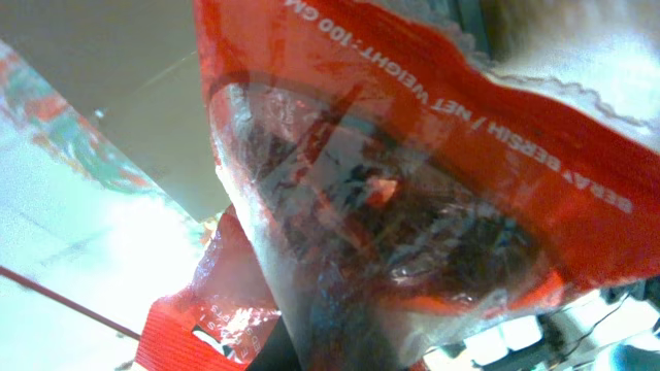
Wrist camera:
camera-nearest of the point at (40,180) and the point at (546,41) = point at (546,41)
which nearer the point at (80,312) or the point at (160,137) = point at (160,137)
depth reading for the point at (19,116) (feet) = 7
